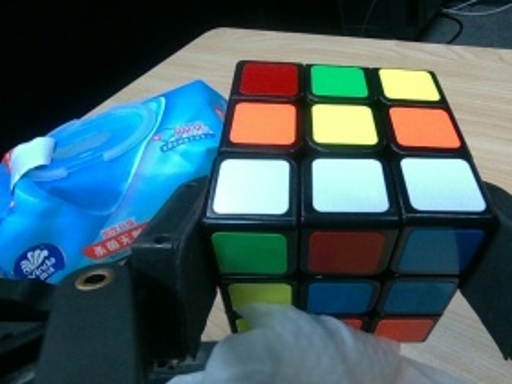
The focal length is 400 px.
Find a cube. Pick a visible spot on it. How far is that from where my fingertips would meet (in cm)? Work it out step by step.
Where the fingertips would meet: at (327, 209), depth ≈ 11.2 cm
Cube: at (348, 187), depth ≈ 8.0 cm
Ahead = object depth − fingertip depth = 8.0 − 11.2 = -3.2 cm
Right of the fingertips ≈ 0.2 cm
Down from the fingertips ≈ -0.6 cm
Total distance = √(ahead² + right² + down²) = √((-3.2)² + 0.2² + (-0.6)²) = 3.3 cm
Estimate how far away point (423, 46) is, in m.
0.432
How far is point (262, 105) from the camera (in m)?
0.094
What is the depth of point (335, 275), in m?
0.086
